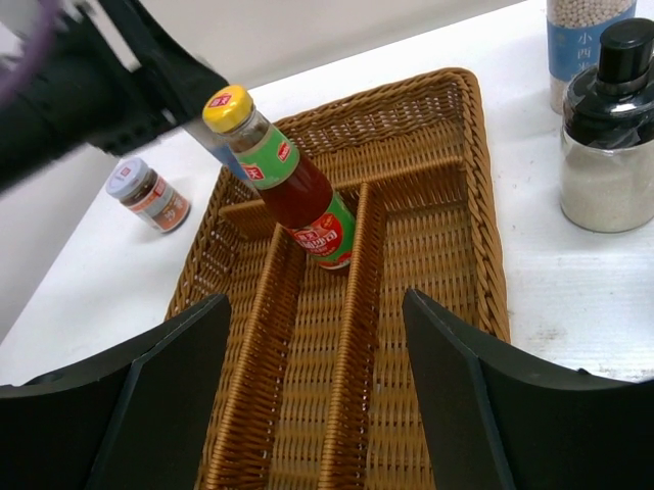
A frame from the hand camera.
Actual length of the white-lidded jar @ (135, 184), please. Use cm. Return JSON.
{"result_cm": 11.0}
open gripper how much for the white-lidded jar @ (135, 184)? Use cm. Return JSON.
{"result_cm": 5.8}
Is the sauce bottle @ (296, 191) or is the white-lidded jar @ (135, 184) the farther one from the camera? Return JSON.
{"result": "white-lidded jar"}
